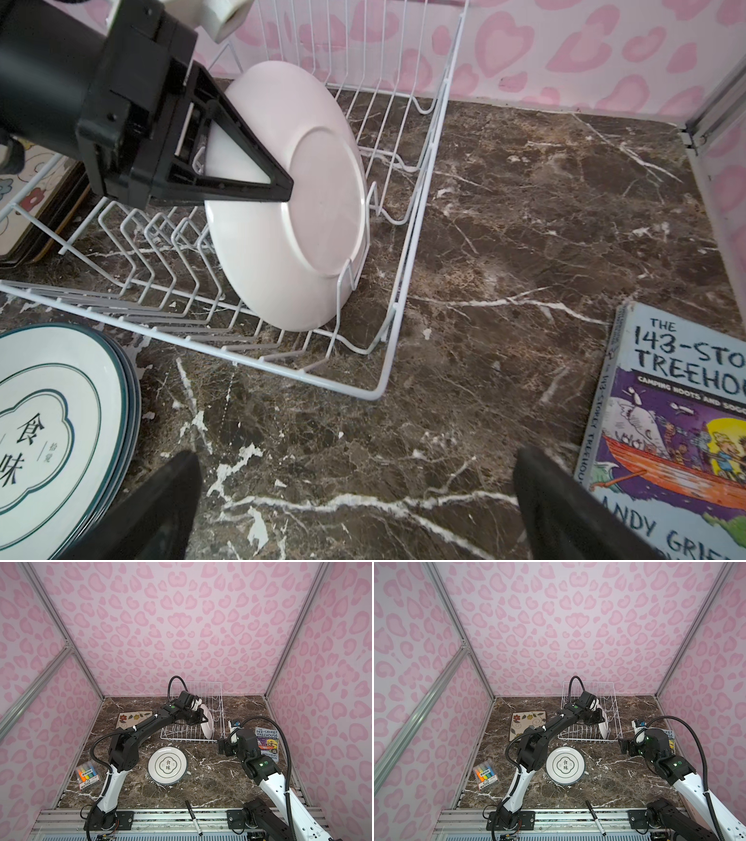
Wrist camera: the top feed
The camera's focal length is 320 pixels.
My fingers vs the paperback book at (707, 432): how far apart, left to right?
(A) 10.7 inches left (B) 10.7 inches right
B
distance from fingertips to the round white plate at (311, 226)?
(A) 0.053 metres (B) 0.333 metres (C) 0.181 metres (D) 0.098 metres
C
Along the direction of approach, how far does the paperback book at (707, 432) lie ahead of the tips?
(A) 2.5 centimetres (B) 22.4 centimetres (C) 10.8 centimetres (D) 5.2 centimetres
C
